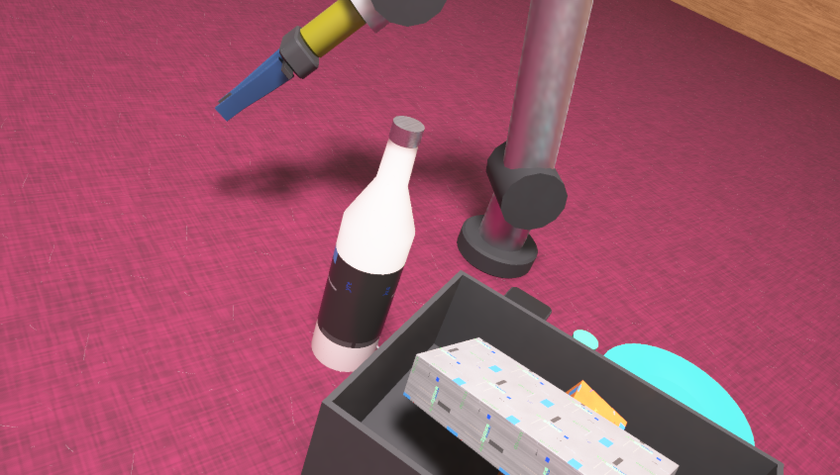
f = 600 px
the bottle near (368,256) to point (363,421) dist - 18.3 centimetres
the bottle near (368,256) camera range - 59.5 centimetres
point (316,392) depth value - 65.8 centimetres
